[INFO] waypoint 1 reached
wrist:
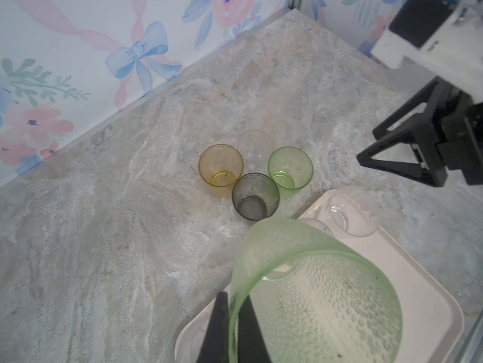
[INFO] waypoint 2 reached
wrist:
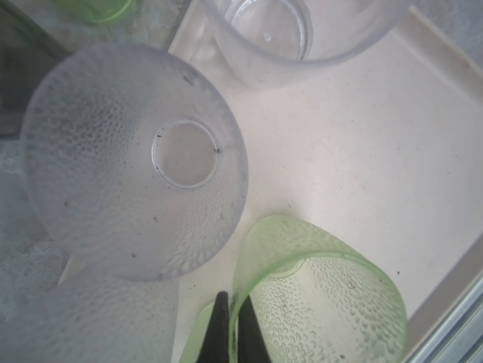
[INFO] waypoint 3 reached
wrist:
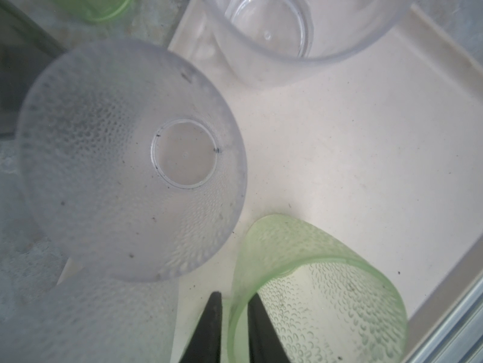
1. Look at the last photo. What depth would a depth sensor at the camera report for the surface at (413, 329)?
0.174 metres
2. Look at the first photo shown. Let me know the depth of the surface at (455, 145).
0.169 metres
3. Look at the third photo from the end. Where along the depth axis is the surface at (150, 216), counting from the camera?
0.377 metres
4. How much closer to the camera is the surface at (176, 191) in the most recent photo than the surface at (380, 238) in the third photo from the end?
0.226 metres
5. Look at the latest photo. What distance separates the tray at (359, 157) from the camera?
0.149 metres
